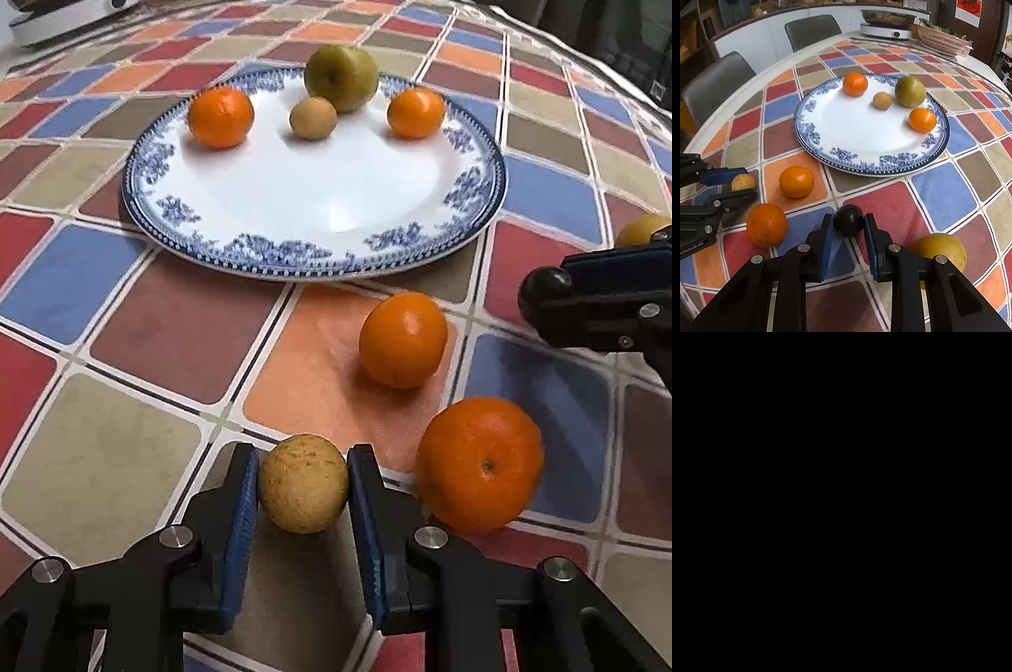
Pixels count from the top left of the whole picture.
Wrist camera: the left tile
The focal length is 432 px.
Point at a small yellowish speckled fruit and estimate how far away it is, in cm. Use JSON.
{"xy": [304, 484], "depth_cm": 10.4}
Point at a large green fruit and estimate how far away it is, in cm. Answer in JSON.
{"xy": [341, 78], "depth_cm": 23.1}
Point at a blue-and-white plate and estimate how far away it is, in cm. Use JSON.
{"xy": [314, 254], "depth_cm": 17.8}
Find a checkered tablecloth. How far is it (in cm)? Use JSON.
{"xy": [140, 454], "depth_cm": 14.7}
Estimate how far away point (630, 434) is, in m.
0.141
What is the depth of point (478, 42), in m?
0.377
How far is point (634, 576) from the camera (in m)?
0.110
